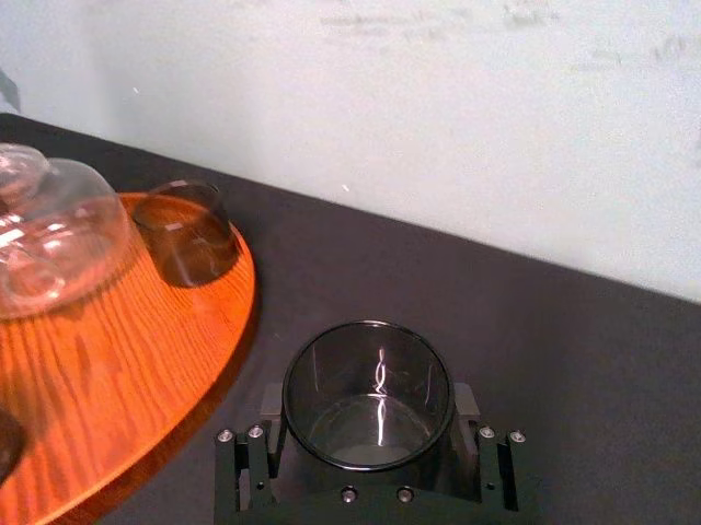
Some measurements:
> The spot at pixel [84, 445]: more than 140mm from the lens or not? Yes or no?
Yes
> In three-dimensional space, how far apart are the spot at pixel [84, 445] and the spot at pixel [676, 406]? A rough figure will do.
Around 330mm
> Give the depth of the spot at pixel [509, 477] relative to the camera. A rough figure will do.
Around 143mm
